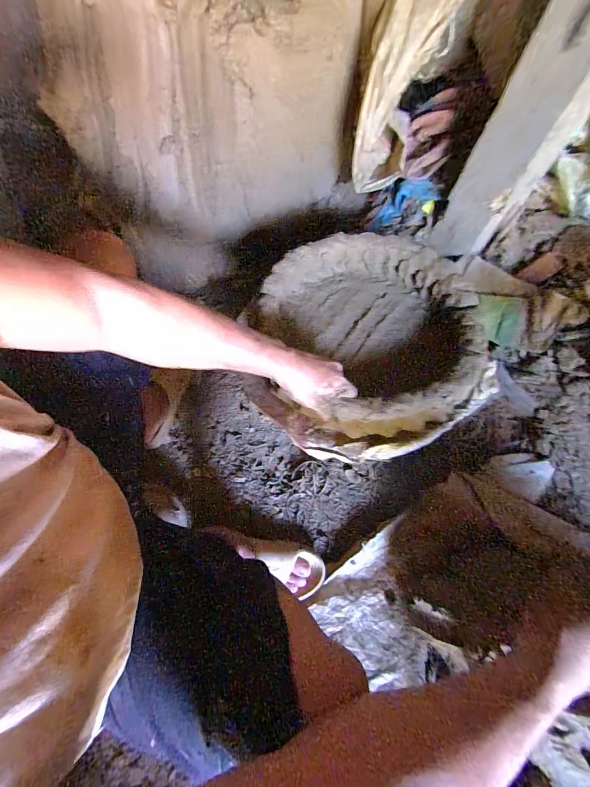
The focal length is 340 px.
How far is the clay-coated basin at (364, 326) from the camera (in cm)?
56.4
